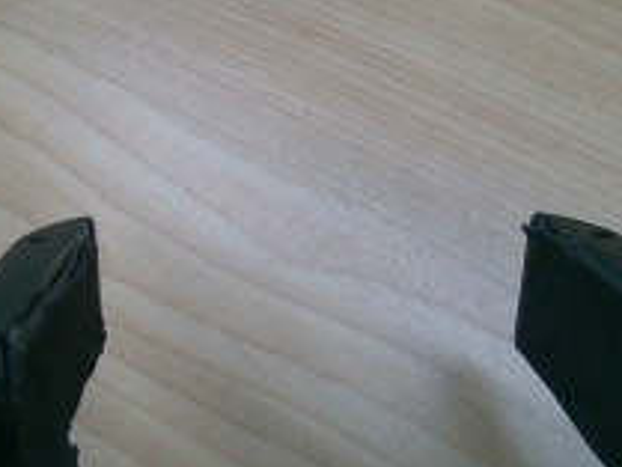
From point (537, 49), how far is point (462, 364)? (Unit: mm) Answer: 81
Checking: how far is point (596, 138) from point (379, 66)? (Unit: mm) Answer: 51
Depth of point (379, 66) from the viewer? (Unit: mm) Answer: 158
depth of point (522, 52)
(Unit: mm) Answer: 158
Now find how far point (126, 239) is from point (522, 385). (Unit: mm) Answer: 84
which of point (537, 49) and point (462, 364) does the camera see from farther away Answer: point (537, 49)
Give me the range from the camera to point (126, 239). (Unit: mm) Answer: 138
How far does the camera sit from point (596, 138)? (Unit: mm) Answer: 146
